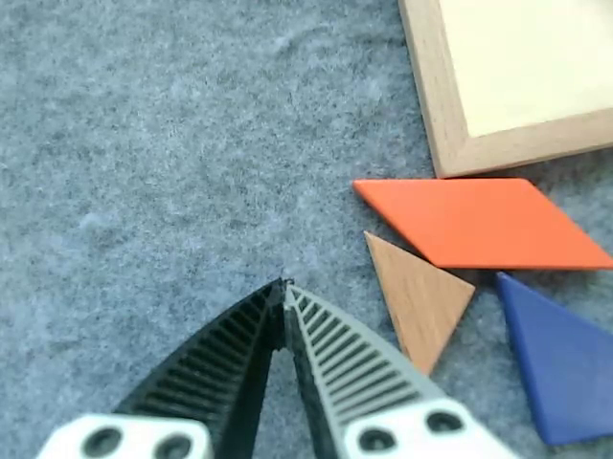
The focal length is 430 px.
Q1. how far away is the dark blue triangle at (x=565, y=367) from the camera in this shot
a: 11.4 cm
b: 20.0 cm
A1. a

Q2. Determine whether the surface at (x=545, y=395) is positioned farther from the camera than the surface at (x=3, y=126).
a: No
b: Yes
A2. a

Q3. The dark blue triangle at (x=565, y=367) from the surface at (x=36, y=17), distance?
a: 20.1 cm
b: 39.6 cm
A3. a

Q4. Which is further into the scene, the surface at (x=75, y=198) or the wood-coloured triangle at (x=419, y=299)?
a: the wood-coloured triangle at (x=419, y=299)
b: the surface at (x=75, y=198)
A4. b

